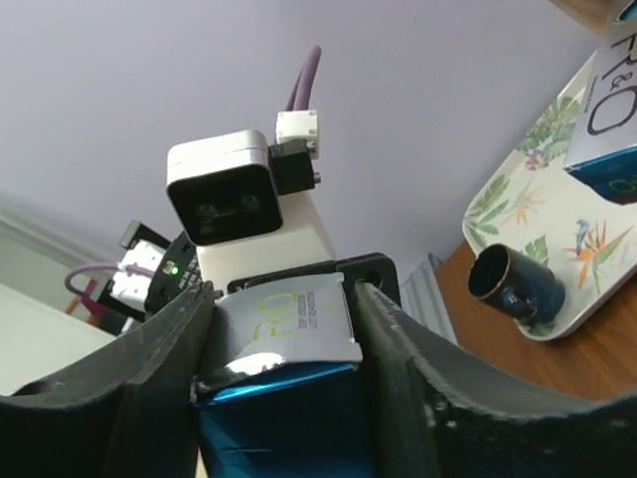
Which half, top or bottom, does the blue-and-silver cardboard toothpaste box at x=628, y=151 occupy after the frame is given a three-quarter turn clockwise?
top
Relative to the dark cup, is the camera's pointing error a leftward one?
yes
